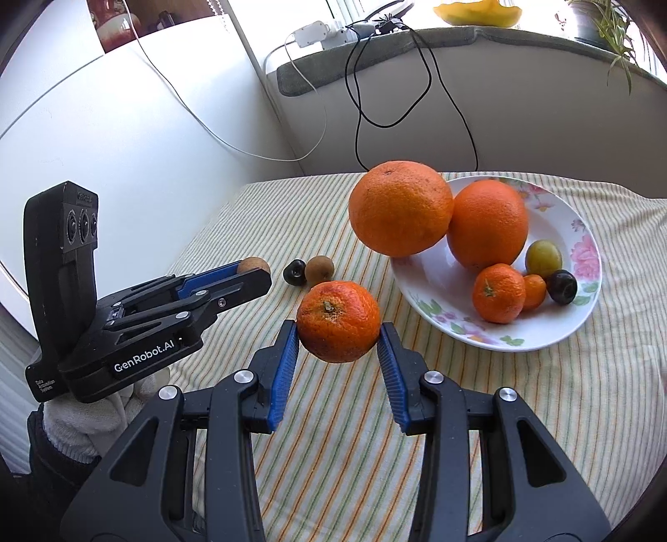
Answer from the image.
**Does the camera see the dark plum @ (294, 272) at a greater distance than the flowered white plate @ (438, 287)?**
Yes.

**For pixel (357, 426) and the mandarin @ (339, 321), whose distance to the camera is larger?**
Comparing how far pixel (357, 426) and the mandarin @ (339, 321) are from the camera, the farther is pixel (357, 426).

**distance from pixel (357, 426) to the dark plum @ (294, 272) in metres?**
Between pixel (357, 426) and the dark plum @ (294, 272), the distance is 0.147 m.

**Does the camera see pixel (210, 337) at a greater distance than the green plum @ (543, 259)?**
Yes.

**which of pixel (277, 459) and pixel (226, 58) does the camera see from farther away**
Of pixel (277, 459) and pixel (226, 58), the one sitting further away is pixel (226, 58).

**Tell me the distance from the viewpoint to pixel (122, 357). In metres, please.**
Pixel (122, 357) appears at a camera distance of 0.077 m.

